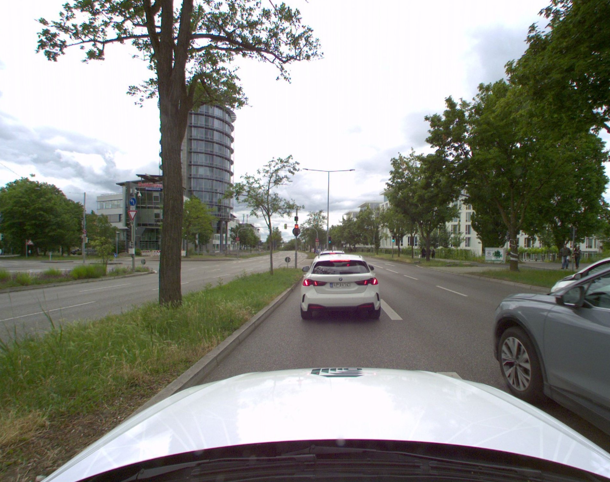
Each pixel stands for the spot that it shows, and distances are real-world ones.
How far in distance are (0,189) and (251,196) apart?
6898cm

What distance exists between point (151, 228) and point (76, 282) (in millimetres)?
62690

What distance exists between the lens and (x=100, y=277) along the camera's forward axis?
19684mm

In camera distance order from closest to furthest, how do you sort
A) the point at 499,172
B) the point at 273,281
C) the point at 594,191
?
the point at 273,281
the point at 499,172
the point at 594,191

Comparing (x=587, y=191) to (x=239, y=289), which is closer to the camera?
(x=239, y=289)

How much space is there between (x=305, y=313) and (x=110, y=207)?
9054 cm

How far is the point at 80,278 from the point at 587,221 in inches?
1551

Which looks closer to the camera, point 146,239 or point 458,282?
point 458,282

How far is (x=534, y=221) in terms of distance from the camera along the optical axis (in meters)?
27.6

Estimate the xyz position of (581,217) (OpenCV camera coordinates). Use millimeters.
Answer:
(26028, -2177, 27243)

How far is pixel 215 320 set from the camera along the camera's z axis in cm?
591

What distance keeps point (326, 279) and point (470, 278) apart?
1208 centimetres

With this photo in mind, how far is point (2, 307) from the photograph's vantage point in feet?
33.2

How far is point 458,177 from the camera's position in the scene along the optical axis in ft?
60.8

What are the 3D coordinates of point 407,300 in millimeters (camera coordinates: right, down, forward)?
(3173, 1783, 9268)

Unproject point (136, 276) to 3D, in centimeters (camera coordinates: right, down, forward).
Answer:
(-1151, 243, 2270)

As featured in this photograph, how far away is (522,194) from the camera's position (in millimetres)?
16126

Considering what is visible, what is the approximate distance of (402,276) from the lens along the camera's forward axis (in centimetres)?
1784

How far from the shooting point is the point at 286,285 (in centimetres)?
1208

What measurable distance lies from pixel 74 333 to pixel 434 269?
21.7 m

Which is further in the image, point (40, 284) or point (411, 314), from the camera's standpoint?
point (40, 284)

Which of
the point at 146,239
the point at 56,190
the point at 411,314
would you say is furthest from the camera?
the point at 146,239

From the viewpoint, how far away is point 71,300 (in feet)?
37.1
